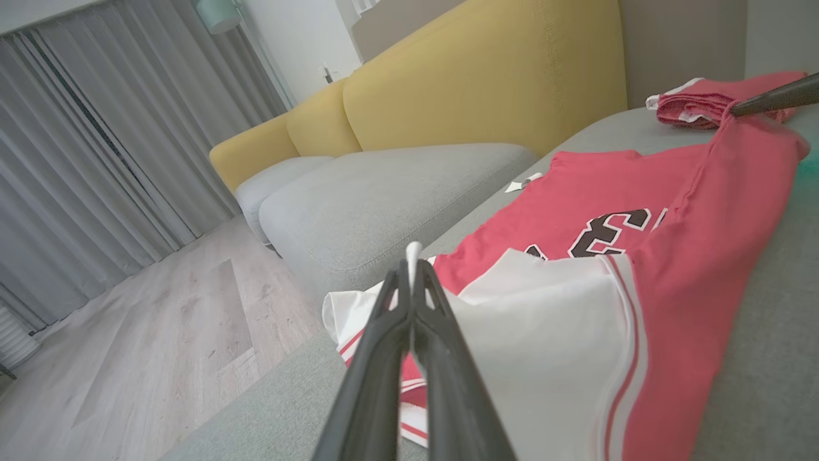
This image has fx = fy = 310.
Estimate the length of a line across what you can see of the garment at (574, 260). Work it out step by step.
Real size ~ 23.3 cm
Opposite edges: (483, 225), (731, 322)
Apparent size = sqrt((731 - 483)**2 + (322 - 225)**2) = 266 px
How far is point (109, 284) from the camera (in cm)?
274.8
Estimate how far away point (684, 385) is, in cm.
13.5
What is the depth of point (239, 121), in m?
3.058
